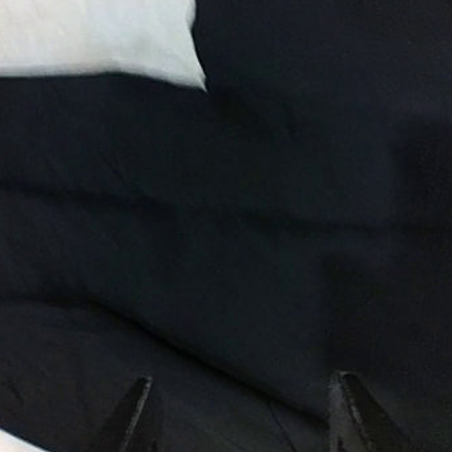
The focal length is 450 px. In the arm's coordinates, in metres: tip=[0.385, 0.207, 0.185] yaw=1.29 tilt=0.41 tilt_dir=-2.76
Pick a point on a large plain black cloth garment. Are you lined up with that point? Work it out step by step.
Large plain black cloth garment: pixel (363, 202)
Where the gripper would land: (319, 223)
Gap right in the image ≈ 0.026 m
Gap up in the image ≈ 0.013 m
Image right, in the arm's axes = (cos(yaw), sin(yaw)) = (cos(1.29), sin(1.29)) = (0.277, 0.961)
Image up, in the arm's axes = (-sin(yaw), cos(yaw)) = (-0.961, 0.277)
Move = gap right × image right + gap up × image up = 0.026 × (0.277, 0.961) + 0.013 × (-0.961, 0.277) = (-0.005, 0.029) m
Target = tip + move = (0.385, 0.207) + (-0.005, 0.029) = (0.380, 0.236) m
Distance to move = √((-0.005)² + 0.029²) = 0.029 m
Lined up (within 0.02 m)? 0.029 ≥ 0.02, so no
